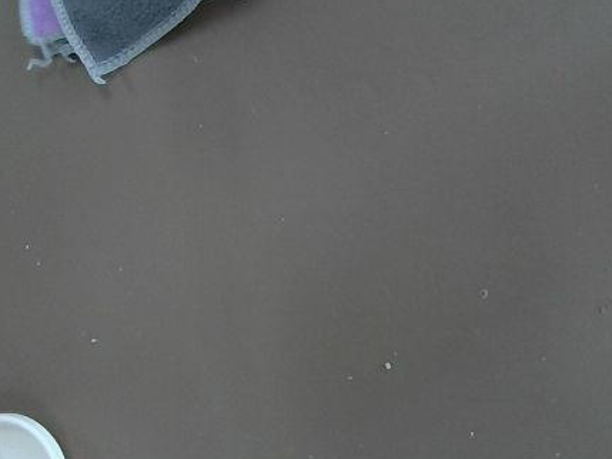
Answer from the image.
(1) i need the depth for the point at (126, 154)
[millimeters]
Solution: 335 mm
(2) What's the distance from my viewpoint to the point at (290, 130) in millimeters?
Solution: 309 mm
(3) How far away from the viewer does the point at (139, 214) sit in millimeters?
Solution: 335 mm
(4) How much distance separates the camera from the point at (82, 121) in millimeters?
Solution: 342 mm
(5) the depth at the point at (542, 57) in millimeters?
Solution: 275 mm
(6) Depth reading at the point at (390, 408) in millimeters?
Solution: 301 mm
